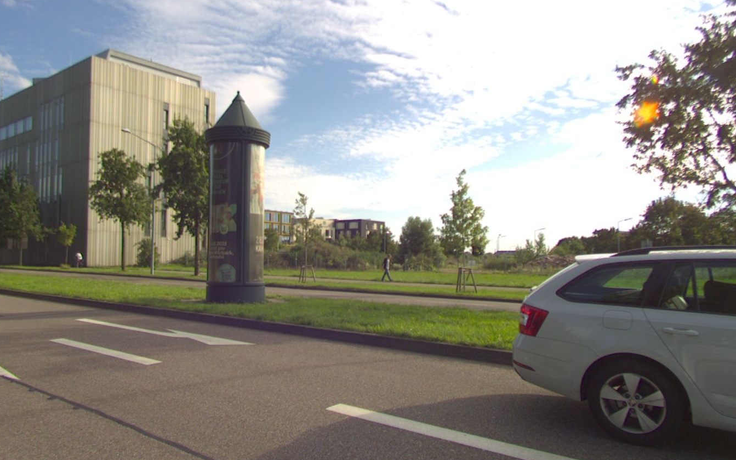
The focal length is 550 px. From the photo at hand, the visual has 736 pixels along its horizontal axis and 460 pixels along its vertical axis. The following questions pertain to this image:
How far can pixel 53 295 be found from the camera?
15.3m

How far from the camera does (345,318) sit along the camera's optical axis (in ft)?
32.1

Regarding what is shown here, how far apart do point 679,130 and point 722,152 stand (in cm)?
184

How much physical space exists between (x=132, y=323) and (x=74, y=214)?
57.7 metres

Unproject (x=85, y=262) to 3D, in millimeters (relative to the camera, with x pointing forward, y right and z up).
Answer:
(58165, -31681, -3554)

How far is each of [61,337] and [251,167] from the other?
6273 mm

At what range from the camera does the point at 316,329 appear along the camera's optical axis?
9127 millimetres

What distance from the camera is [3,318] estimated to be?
1136 centimetres

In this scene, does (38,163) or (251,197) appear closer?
(251,197)

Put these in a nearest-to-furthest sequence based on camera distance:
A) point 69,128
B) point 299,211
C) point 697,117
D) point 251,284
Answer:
point 251,284 < point 697,117 < point 299,211 < point 69,128

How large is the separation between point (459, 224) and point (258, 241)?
12191mm

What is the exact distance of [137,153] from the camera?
6396cm

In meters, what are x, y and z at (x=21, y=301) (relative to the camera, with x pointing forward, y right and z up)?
(15.47, -10.49, -2.09)

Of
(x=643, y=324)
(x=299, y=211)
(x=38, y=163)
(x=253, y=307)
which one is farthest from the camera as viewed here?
(x=38, y=163)

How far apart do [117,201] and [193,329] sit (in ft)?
114

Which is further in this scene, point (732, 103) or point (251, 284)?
point (732, 103)

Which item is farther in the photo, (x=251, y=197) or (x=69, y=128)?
(x=69, y=128)

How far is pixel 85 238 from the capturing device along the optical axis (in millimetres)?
58562

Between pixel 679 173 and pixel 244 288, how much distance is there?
17897mm

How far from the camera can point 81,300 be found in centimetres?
1415

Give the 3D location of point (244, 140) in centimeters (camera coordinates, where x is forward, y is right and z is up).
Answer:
(1338, -310, 215)

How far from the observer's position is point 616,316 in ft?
14.5

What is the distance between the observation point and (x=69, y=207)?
61.2 m
